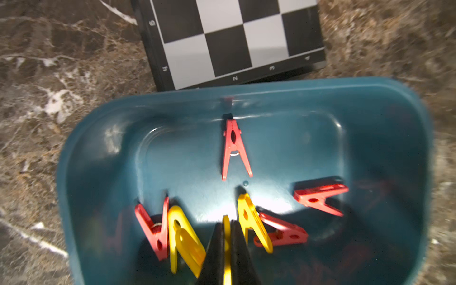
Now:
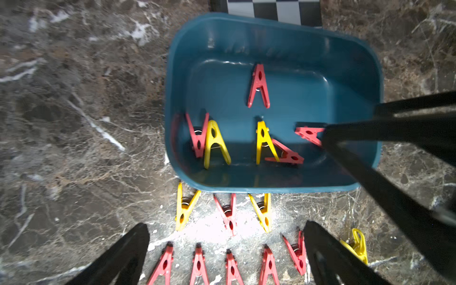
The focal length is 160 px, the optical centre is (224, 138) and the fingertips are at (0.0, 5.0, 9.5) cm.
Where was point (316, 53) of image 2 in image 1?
[316, 99]
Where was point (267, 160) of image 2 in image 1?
[256, 246]
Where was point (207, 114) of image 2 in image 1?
[167, 200]
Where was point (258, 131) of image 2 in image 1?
[240, 213]
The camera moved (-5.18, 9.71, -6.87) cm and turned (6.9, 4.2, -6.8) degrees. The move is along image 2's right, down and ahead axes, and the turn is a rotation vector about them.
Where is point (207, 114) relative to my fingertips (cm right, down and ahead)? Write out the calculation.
In image 1: (167, 200)
Lens distortion: small
Without the rotation = (167, 200) rotated by (-6.9, -4.2, 6.8) degrees = (141, 217)
Disparity in y = 217 - 114 = 103 px
Pixels from centre = 217 - 138 = 79 px
Depth = (focal length * move down - pixels from centre * move ahead) / disparity = (160 * 9.71 - 79 * (-6.87)) / 103 = (1553.6 - (-542.73)) / 103 = 2096.33 / 103 = 20.4 cm
Right of the camera ≈ -2.0 cm
Down from the camera ≈ -2.9 cm
From the fingertips = (right, down, depth) - fingertips = (-2.0, -2.9, 20.4) - (0.0, 5.0, 9.5) = (-2.0, -7.9, 10.9) cm
Between the fingers? no
